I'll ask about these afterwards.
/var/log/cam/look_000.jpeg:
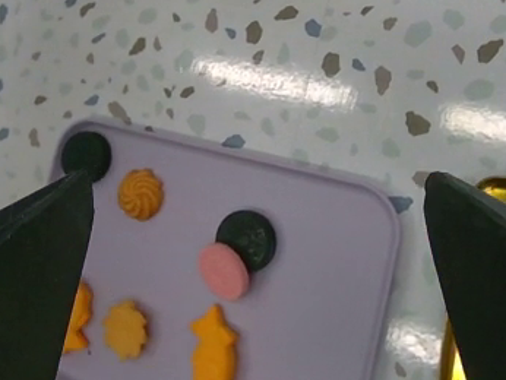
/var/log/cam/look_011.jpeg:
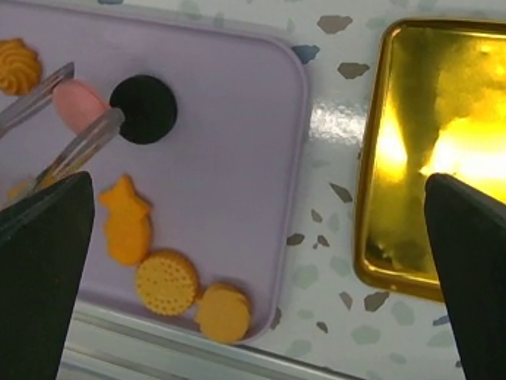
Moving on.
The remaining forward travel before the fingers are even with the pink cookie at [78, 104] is 16 cm.
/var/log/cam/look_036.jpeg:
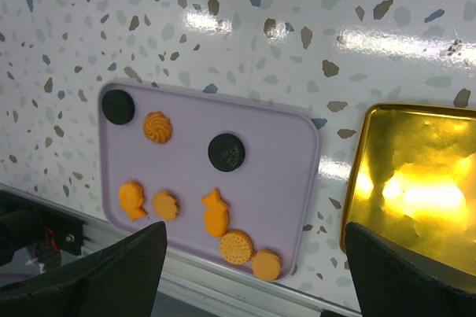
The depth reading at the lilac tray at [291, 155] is 36 cm.
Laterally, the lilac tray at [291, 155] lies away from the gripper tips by 4 cm to the right.
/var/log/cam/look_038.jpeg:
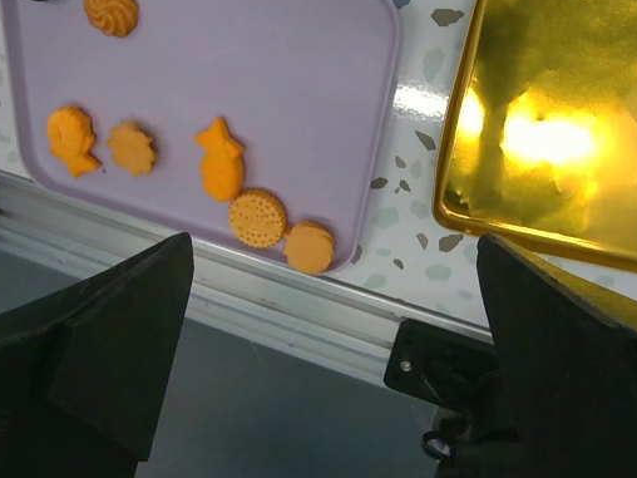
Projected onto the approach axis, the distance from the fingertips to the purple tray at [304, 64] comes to 20 cm.
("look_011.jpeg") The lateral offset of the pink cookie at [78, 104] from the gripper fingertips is 12 cm to the left.
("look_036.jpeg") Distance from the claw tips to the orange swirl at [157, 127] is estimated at 29 cm.
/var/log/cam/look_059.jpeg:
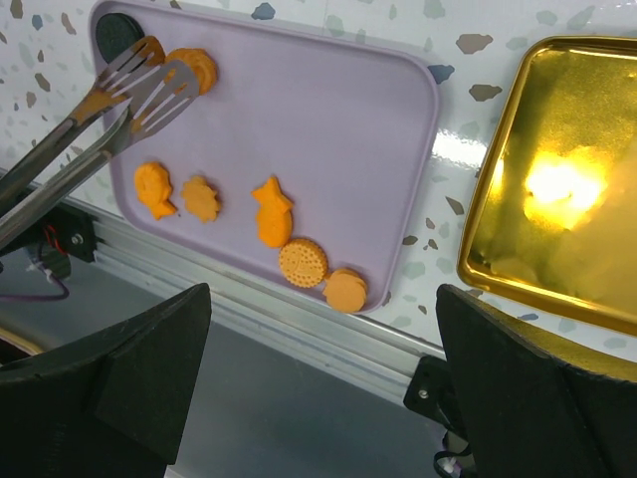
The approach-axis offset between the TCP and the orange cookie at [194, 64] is 22 cm.
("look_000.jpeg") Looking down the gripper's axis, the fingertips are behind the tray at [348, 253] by 10 cm.
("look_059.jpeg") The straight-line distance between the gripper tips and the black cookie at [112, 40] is 32 cm.
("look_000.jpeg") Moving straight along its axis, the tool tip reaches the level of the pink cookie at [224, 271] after 10 cm.
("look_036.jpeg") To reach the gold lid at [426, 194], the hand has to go right.
